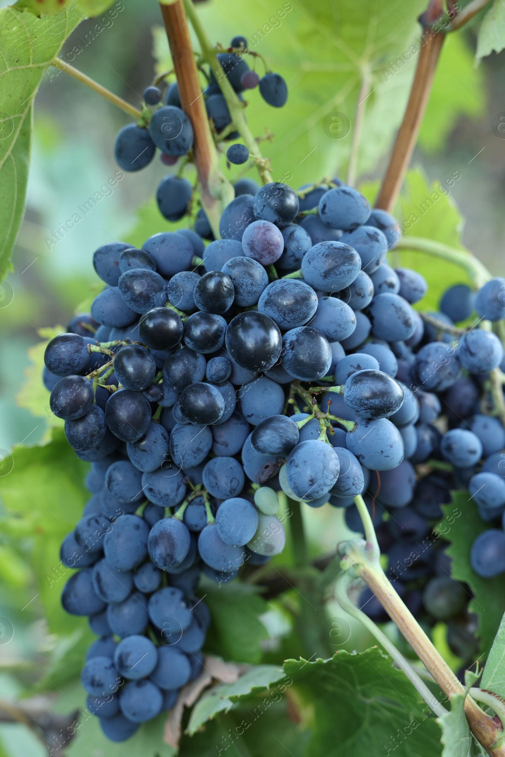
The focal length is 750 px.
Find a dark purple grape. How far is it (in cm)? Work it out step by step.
Location: (253, 340)
Endpoints: (239, 314), (268, 368)
Size in pixels = sqrt((268 - 239)^2 + (368 - 314)^2) = 61 px
Real size: about 1.7 cm
Distance from the camera = focal length * real size / size in pixels = 750 * 1.7 / 61 = 20.9 cm
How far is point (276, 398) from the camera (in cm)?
22.3
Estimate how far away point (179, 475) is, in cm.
23.4
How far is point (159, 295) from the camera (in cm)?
22.8
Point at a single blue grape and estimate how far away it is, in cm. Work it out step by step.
Location: (312, 469)
Endpoints: (304, 499), (320, 441)
Size in pixels = sqrt((320 - 304)^2 + (499 - 441)^2) = 60 px
Real size: about 1.7 cm
Distance from the camera = focal length * real size / size in pixels = 750 * 1.7 / 60 = 21.2 cm
